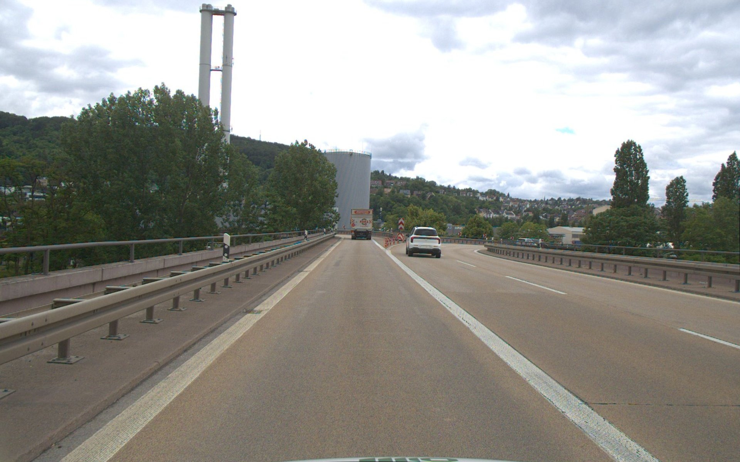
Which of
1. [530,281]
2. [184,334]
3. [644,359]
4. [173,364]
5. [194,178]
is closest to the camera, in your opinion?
[173,364]

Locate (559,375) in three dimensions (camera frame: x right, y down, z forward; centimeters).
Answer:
(197, 152, 671)

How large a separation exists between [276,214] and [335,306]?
6815 cm

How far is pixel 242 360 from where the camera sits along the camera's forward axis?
717 centimetres

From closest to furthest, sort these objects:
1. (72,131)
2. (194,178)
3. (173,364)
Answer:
(173,364) → (72,131) → (194,178)

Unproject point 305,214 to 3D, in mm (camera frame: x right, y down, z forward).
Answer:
(-9029, -1520, 79060)

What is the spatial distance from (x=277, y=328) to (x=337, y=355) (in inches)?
84.9

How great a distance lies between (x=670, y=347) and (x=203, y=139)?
74.9 metres

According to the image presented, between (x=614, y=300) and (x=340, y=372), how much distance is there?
9.71 meters

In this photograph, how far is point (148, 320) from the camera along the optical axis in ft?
29.3

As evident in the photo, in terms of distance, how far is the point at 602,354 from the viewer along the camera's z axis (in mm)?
7833

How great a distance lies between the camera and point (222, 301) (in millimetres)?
11995

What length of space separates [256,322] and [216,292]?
10.5ft

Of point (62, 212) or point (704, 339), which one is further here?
point (62, 212)

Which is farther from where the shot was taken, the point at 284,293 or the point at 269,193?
the point at 269,193

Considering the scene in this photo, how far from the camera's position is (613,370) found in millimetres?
6981

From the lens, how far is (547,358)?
7581 mm

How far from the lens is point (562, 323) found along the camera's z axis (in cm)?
1062

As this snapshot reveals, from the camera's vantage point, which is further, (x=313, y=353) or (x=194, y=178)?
(x=194, y=178)

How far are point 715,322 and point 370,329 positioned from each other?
6.21 metres

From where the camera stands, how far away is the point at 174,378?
245 inches

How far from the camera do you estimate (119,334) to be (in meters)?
7.68

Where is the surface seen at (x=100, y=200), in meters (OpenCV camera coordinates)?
(-32.78, -3.11, 74.02)
